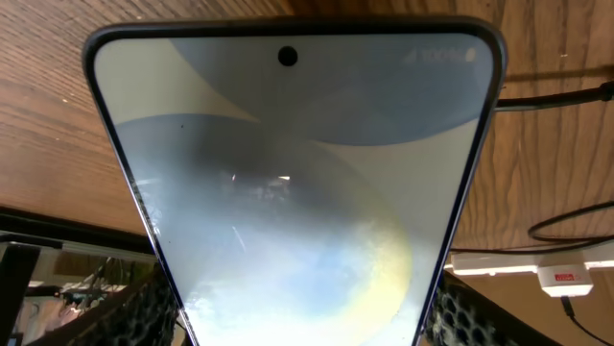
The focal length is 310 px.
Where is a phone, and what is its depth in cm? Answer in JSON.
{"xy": [297, 126], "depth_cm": 5.8}
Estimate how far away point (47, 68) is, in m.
0.112
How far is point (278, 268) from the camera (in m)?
0.078
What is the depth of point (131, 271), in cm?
115.5
